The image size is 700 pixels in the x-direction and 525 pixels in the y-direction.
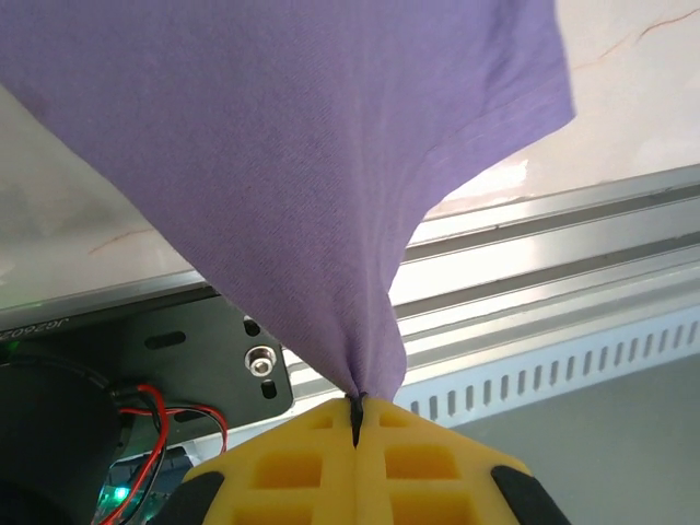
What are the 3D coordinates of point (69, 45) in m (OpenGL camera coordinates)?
(-0.088, 0.068, -0.133)

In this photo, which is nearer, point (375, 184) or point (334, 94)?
point (334, 94)

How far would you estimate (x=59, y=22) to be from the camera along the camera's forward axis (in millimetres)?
131

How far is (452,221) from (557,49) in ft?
0.27

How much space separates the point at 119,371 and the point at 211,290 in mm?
50

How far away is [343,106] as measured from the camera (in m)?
0.15

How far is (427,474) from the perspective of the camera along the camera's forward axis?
0.07 m

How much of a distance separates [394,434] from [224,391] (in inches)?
5.55

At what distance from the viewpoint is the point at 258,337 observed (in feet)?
0.62

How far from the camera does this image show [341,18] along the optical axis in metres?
0.14

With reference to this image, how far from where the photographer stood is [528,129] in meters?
0.19

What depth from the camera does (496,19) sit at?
0.17 meters

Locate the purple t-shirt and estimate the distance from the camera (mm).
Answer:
[294, 142], 142 mm

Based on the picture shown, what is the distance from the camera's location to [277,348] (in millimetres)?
193

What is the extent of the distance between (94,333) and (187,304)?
37mm

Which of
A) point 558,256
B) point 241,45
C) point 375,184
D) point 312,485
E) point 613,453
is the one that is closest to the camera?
point 312,485

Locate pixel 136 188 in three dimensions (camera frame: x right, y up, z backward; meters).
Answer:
(-0.074, 0.025, -0.148)

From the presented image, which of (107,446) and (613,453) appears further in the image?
(613,453)
